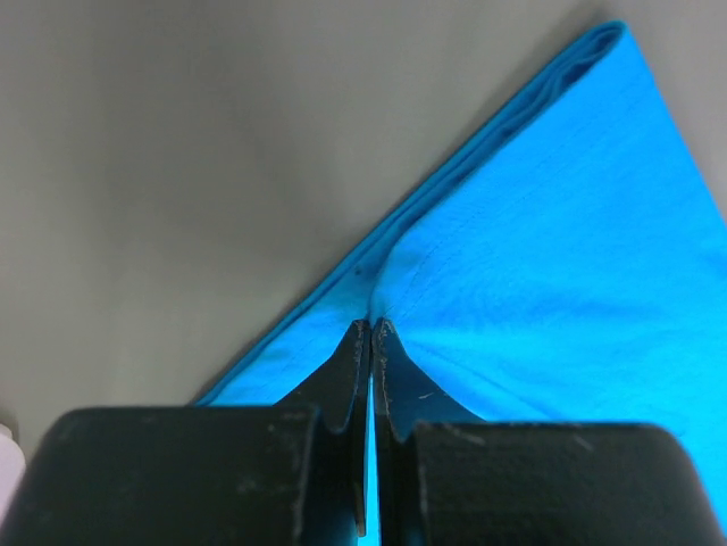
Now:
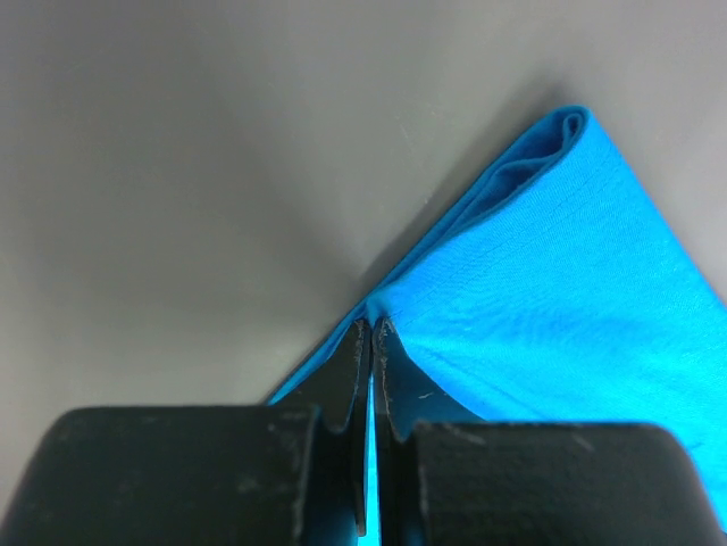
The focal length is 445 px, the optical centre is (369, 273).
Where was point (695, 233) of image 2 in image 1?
out of view
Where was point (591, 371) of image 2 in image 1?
[646, 297]
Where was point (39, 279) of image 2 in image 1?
[121, 105]
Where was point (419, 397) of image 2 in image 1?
on the gripper
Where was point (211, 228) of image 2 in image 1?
[298, 69]
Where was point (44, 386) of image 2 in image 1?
[109, 233]
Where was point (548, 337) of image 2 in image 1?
[610, 249]
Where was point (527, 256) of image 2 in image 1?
[605, 149]
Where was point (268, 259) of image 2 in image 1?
[348, 116]
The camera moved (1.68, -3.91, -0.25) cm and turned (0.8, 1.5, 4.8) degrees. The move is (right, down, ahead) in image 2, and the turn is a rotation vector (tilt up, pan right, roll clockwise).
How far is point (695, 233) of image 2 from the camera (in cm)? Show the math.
Same point in image 1: out of view, so can't triangulate
Depth ≈ 17.1 cm
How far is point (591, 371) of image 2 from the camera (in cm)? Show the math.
Same point in image 1: (646, 297)
Lens distortion: small
With the camera's turn undone = (646, 297) rotated by (-0.8, -1.5, -4.8) degrees = (632, 280)
Disparity in y = 280 - 371 = -91 px
Pixels from centre = 280 - 273 = 7 px
Depth = (focal length * move down - pixels from centre * move ahead) / disparity = (445 * (-3.91) - 7 * (-0.25)) / (-91) = (-1739.95 - (-1.75)) / (-91) = -1738.2 / (-91) = 19.1 cm
